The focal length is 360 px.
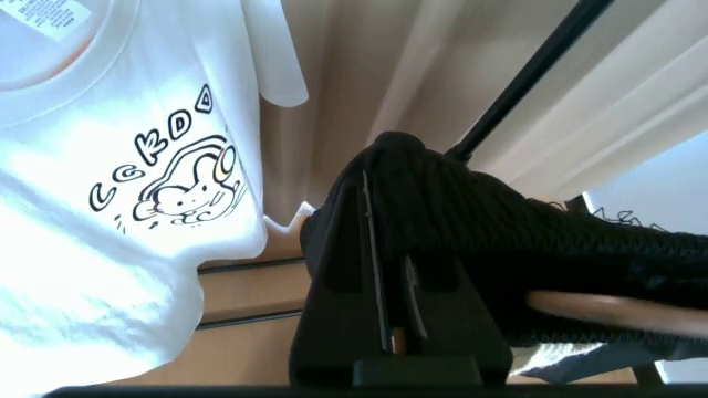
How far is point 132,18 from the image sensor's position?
0.27 m

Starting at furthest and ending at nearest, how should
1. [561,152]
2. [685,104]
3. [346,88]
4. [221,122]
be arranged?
[561,152] > [685,104] > [346,88] > [221,122]

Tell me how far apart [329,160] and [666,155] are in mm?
1075

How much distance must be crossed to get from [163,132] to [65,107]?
11.0cm

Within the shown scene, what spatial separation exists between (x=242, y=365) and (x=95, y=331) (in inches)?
32.88

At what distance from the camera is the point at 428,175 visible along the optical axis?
11.8cm

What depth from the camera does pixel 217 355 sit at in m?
1.09

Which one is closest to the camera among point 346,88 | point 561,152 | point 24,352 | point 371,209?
point 371,209

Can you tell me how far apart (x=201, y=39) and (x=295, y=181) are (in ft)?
2.12

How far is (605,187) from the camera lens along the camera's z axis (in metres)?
1.32

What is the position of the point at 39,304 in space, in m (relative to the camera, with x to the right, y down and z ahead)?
(-0.241, 0.081, 0.278)

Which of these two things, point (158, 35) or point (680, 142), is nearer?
point (158, 35)

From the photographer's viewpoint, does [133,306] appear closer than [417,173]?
No

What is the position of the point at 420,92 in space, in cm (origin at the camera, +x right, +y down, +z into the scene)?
(13.7, -20.9, 69.1)

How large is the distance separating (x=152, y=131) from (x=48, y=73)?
118 mm

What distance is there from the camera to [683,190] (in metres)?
1.08

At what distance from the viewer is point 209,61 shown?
14.82 inches

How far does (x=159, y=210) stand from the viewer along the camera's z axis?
0.46 m

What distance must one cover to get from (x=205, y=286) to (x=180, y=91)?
946 mm

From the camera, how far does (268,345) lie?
3.693 ft

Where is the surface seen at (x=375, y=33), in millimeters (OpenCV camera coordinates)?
(37, -241, 516)

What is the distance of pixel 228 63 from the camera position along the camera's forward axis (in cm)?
41.3
